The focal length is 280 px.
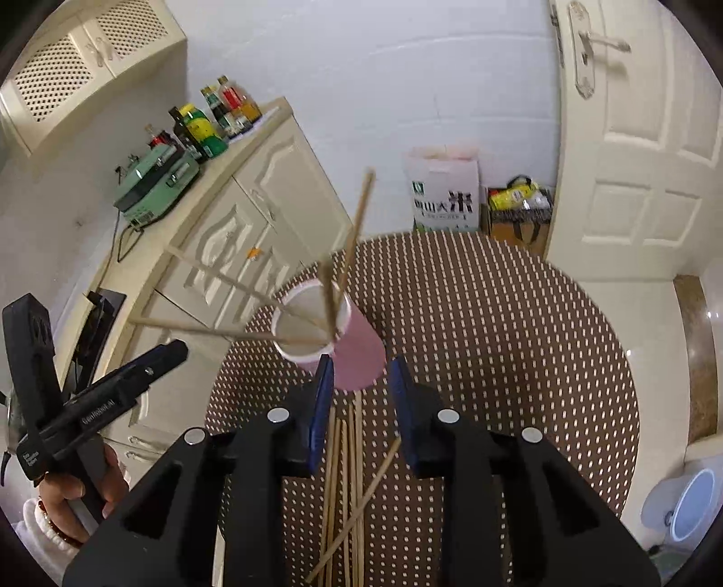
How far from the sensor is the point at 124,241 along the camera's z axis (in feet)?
2.533

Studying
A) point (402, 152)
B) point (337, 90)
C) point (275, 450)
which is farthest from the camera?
point (402, 152)

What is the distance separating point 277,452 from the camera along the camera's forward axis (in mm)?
64

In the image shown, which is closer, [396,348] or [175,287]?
[396,348]

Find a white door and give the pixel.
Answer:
[632, 158]

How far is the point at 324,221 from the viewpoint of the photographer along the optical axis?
1.164m

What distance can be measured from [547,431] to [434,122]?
922mm

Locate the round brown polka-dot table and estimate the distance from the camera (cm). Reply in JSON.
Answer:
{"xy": [497, 338], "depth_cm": 27.3}

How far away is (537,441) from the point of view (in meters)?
0.062

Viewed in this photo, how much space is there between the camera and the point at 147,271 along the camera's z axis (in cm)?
51.7

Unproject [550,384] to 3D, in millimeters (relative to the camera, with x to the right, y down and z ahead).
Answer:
(191, 91, 223)

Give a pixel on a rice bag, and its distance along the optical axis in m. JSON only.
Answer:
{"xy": [444, 193], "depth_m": 0.856}

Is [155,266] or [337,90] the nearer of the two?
[155,266]

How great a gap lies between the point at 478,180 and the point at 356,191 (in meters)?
0.568

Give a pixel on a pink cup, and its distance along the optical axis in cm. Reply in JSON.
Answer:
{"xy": [359, 356], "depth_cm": 25.2}

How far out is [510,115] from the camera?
2.159 feet

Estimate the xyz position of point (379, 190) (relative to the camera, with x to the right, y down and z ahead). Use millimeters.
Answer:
(78, -442, 1137)

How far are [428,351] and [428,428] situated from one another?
0.736ft

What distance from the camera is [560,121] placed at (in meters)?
0.589

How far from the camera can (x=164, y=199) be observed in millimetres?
626

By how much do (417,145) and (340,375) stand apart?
0.906 meters
